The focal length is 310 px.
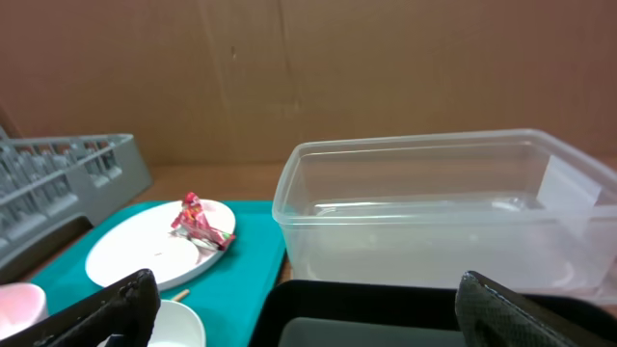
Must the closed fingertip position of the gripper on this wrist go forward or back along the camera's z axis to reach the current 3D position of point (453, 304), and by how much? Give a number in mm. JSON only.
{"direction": "forward", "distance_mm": 166}

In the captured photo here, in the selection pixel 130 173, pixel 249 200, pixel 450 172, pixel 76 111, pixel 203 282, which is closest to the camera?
pixel 203 282

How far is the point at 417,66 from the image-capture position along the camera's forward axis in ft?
1.719

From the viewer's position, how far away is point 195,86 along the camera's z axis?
2.039 ft

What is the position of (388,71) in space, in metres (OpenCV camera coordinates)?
(0.141, -0.173, 0.538)

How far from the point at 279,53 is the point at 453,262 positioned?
443 millimetres

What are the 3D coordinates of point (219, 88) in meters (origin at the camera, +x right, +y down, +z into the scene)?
(-0.170, -0.165, 0.612)

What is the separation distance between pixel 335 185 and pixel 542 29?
39.3 centimetres

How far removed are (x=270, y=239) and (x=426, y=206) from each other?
22.2 cm

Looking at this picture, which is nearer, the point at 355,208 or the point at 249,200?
the point at 355,208

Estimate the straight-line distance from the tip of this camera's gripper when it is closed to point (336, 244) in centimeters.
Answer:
19.4

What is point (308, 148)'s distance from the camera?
1.397 ft

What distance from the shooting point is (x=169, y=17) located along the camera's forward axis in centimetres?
56.6

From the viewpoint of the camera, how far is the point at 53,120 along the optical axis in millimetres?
742

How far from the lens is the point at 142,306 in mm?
87

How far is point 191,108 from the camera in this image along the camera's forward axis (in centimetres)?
64.6

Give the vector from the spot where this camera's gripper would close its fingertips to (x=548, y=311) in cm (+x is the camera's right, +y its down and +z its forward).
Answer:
(5.3, -0.5, -2.8)

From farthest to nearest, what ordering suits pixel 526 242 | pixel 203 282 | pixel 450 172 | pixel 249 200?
pixel 249 200
pixel 450 172
pixel 203 282
pixel 526 242

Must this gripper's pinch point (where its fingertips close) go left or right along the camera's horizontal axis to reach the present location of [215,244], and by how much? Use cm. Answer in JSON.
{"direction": "left", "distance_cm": 10.5}

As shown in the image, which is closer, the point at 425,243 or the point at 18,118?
the point at 425,243

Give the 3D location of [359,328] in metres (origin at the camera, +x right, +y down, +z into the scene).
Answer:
(0.048, 0.142, 0.283)

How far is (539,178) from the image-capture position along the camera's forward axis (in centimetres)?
38.2

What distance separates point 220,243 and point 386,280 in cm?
19.2

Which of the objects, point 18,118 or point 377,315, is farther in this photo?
point 18,118

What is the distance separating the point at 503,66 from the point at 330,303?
467mm

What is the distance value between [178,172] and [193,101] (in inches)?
6.21

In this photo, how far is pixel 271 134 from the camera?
2.093ft
